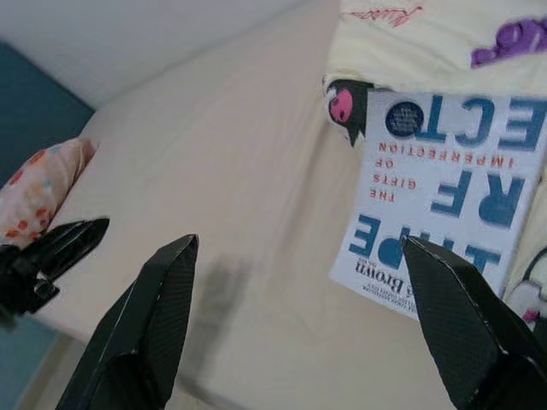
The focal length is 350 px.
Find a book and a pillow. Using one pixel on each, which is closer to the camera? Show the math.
Book: pixel (453, 164), depth ≈ 24.5 cm
Pillow: pixel (35, 192), depth ≈ 109.7 cm
Depths: 24.5 < 109.7
Answer: book
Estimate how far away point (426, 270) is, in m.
0.097
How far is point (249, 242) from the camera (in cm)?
46.5
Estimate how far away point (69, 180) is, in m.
1.170
